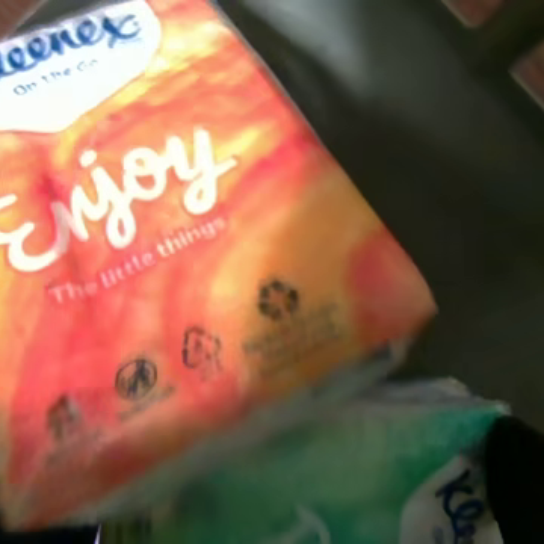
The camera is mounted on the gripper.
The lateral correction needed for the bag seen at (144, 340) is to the left.
